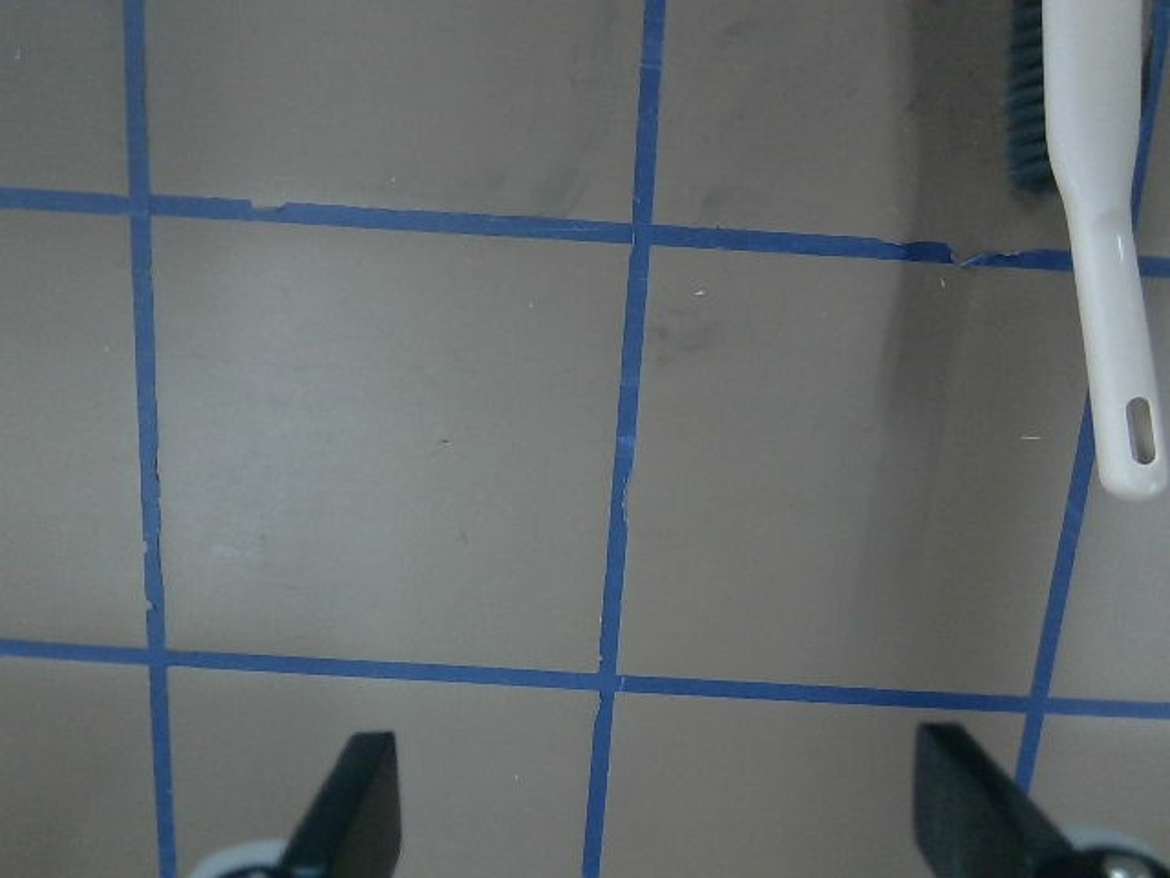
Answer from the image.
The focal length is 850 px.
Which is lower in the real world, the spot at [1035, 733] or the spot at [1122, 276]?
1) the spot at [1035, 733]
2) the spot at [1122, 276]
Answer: 1
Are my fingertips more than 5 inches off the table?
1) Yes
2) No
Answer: 1
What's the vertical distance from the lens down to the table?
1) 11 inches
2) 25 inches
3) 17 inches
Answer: 3
